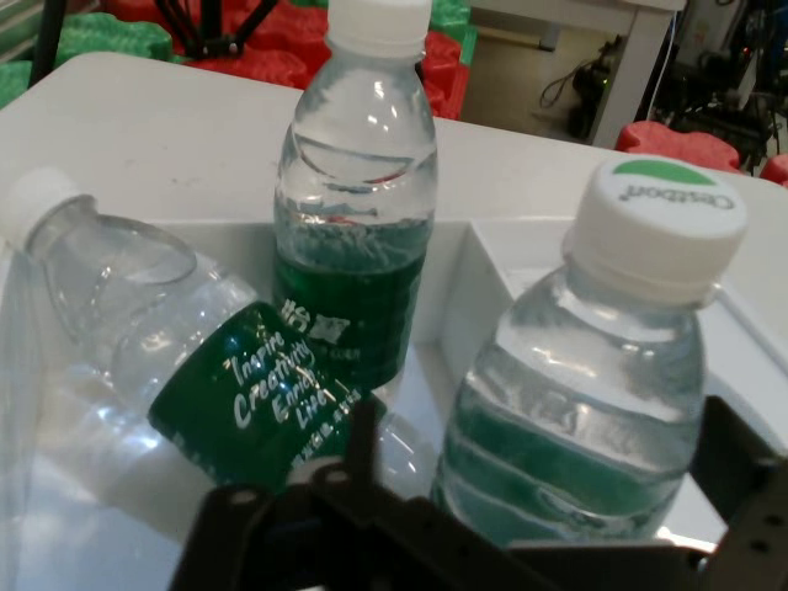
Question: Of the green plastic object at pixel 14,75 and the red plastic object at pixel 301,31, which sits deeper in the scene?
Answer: red plastic object

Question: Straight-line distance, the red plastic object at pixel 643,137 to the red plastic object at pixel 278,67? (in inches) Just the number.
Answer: 14.7

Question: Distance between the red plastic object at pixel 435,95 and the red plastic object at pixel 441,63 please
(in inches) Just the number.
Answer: 3.2

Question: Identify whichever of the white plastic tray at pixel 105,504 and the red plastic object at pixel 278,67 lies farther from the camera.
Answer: red plastic object

